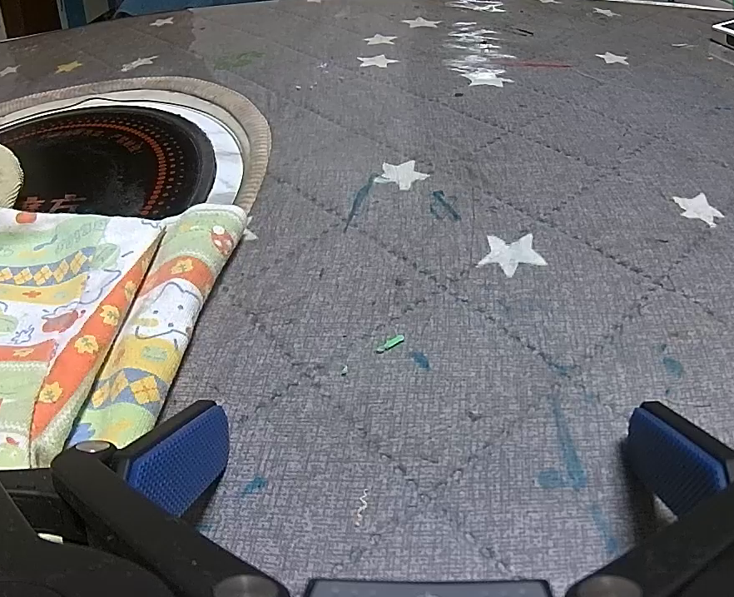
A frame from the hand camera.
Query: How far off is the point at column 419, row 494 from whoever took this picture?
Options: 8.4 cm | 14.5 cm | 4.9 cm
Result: 14.5 cm
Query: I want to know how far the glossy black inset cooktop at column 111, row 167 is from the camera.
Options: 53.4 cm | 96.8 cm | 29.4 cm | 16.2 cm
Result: 29.4 cm
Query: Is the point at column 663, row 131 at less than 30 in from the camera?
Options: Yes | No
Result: Yes
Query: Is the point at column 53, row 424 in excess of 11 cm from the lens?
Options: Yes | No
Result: Yes
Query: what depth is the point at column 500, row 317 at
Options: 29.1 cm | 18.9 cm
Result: 18.9 cm
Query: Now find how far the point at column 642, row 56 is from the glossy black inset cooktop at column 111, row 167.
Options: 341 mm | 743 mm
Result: 341 mm
